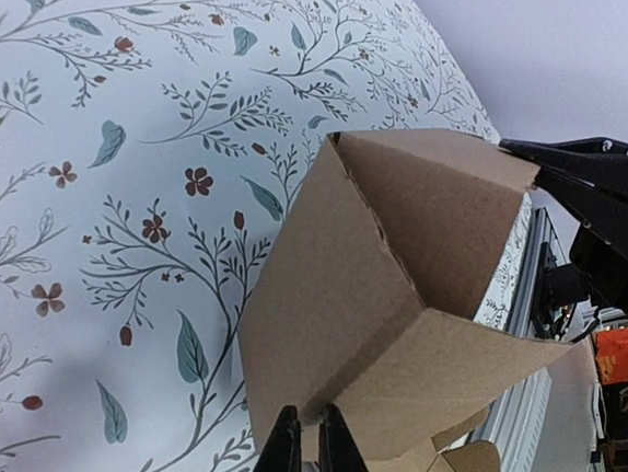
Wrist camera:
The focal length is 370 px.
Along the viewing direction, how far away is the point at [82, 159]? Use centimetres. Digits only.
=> 14.5
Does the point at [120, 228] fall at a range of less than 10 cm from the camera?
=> No.
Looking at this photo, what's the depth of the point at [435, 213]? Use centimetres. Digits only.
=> 9.4
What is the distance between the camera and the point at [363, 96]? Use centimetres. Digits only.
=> 31.0
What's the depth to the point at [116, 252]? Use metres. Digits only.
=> 0.145
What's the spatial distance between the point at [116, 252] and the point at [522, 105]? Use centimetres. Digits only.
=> 65.9
